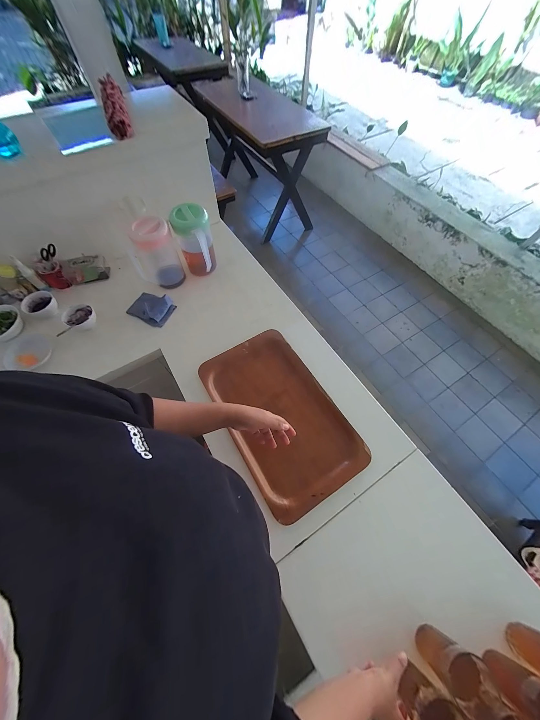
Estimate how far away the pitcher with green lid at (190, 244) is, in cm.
89.7
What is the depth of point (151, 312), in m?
0.867
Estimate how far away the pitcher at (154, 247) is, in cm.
87.6
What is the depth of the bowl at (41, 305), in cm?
87.0
